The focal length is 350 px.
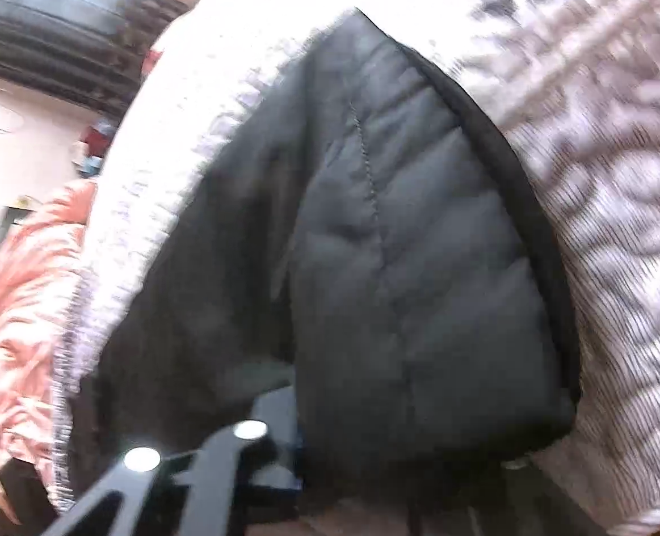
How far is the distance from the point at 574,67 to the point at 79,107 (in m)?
3.631

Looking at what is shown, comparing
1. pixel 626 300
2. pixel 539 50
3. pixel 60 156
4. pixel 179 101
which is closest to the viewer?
pixel 626 300

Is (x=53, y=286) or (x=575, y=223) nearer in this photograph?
(x=575, y=223)

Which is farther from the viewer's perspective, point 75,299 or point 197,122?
point 75,299

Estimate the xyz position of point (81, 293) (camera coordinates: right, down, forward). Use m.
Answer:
(-0.637, 0.061, 0.728)

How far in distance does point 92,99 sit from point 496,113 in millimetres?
3542

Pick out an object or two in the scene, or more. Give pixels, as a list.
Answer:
- pink crumpled blanket (23,316)

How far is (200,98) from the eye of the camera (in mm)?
357

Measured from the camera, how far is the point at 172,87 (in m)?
0.559

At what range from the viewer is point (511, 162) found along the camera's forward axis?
3.54 inches

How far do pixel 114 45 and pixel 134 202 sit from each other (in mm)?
2957

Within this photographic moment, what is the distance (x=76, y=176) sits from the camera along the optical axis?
6.587ft

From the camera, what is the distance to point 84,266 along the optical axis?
807 mm

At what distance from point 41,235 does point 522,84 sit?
61.78 inches

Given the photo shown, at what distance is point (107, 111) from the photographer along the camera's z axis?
2.548 m

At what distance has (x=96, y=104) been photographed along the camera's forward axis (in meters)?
2.448

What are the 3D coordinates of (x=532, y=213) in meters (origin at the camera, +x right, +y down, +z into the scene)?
(0.055, -0.015, 0.083)

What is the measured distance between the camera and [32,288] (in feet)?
2.960
